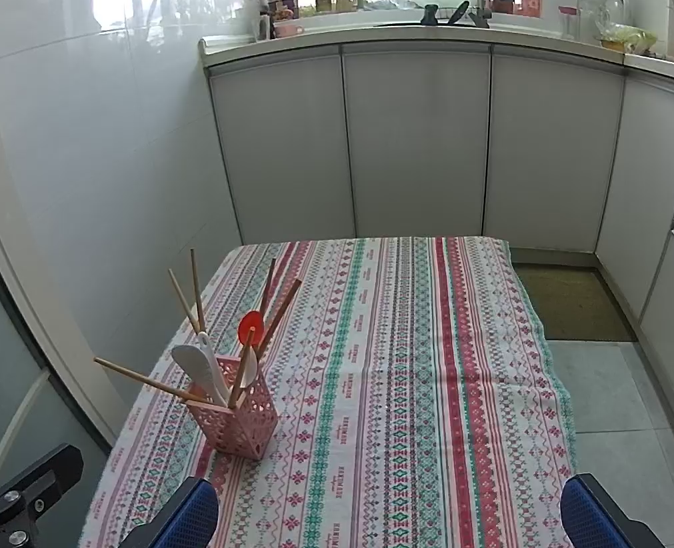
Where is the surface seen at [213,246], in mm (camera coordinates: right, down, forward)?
(-380, -96, 1234)

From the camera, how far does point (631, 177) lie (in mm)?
941

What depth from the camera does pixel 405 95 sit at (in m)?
1.089

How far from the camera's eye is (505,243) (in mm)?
844

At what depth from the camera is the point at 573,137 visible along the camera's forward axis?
3.411ft

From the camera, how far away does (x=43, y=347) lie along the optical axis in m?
0.451

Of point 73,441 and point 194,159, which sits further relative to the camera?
point 194,159

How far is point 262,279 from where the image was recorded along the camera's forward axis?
31.88 inches

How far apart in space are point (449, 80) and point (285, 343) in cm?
86.2

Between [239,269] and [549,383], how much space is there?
635mm

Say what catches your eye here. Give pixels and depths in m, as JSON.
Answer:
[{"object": "red spoon", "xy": [247, 323], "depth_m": 0.407}, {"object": "pink perforated holder", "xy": [238, 419], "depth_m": 0.406}, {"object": "striped tablecloth", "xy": [403, 426], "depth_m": 0.468}]

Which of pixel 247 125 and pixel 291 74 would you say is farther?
pixel 247 125

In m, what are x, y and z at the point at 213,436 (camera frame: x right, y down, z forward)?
(-0.155, 0.187, 0.452)

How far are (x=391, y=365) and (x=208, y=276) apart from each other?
79.8 centimetres

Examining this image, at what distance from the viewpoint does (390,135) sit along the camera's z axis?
1160 mm

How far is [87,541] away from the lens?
362 millimetres

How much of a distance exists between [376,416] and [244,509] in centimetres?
20.0

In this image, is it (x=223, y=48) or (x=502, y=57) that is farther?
(x=223, y=48)
